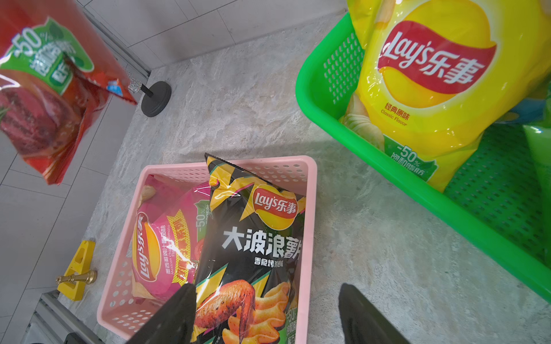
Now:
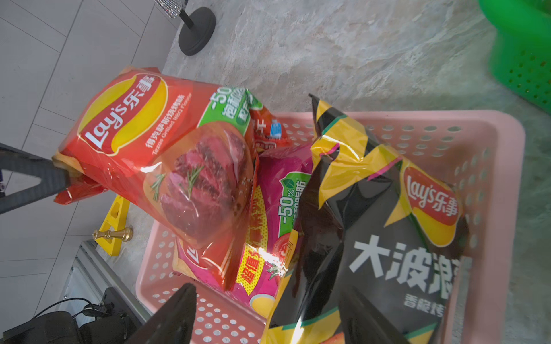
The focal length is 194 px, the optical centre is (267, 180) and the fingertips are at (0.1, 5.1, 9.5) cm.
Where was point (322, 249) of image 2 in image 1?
[209, 239]
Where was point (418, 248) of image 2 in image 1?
[258, 231]
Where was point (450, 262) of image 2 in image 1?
[285, 238]
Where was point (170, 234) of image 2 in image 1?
[129, 263]
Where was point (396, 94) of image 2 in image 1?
[287, 142]
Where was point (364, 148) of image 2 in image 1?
[229, 180]
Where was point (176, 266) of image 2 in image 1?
[134, 290]
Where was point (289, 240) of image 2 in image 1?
[200, 242]
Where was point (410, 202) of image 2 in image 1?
[254, 206]
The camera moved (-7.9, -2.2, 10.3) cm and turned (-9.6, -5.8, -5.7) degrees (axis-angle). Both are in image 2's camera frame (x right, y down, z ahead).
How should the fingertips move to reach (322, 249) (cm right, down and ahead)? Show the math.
Same point in image 1: (209, 239)
Lens distortion: small
With the camera's turn undone = (209, 239) rotated by (9.6, 5.8, 5.7) degrees = (228, 199)
Parallax in x = 228 - 322 = -94 px
Pixels from centre = 228 - 267 = -39 px
Depth = (focal length * move right - pixels from centre * move ahead) / parallax = (194 * (-7.9) - (-39) * 10.3) / (-94) = (-1532.6 - (-401.7)) / (-94) = -1130.9 / (-94) = 12.0 cm
Right of the camera ≈ 3.4 cm
Down from the camera ≈ 4.0 cm
From the fingertips = (right, down, depth) - fingertips = (3.4, 4.0, 12.0) - (0.1, 5.1, 9.5) = (3.3, -1.1, 2.5) cm
Would closing now pinch that exact spot? no
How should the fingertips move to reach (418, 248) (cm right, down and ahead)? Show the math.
Same point in image 1: (258, 231)
Lens distortion: small
With the camera's turn undone = (258, 231) rotated by (9.6, 5.8, 5.7) degrees = (274, 197)
Parallax in x = 274 - 418 = -144 px
Pixels from centre = 274 - 267 = 7 px
Depth = (focal length * move right - pixels from centre * move ahead) / parallax = (194 * (-7.9) - 7 * 10.3) / (-144) = (-1532.6 - 72.1) / (-144) = -1604.7 / (-144) = 11.1 cm
Right of the camera ≈ 8.7 cm
Down from the camera ≈ 3.6 cm
From the fingertips = (right, down, depth) - fingertips = (8.7, 3.6, 11.1) - (0.1, 5.1, 9.5) = (8.6, -1.5, 1.6) cm
Would closing now pinch that exact spot? no
